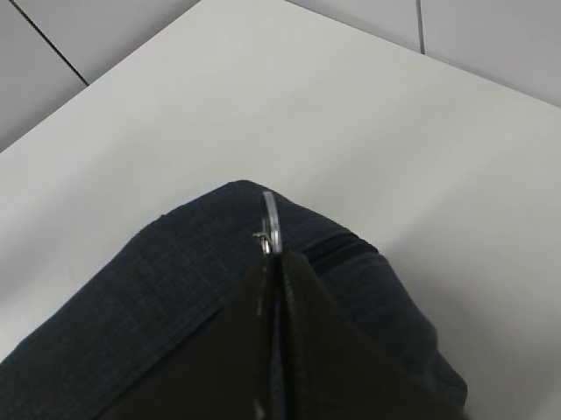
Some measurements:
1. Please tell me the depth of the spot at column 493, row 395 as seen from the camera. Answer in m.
0.273 meters
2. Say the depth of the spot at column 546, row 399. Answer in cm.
26.2 centimeters
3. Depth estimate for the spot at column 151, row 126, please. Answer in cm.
57.1 centimeters
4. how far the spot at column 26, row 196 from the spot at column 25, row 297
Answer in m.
0.168 meters
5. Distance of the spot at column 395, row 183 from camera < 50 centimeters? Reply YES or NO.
YES
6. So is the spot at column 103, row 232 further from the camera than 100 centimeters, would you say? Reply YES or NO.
NO
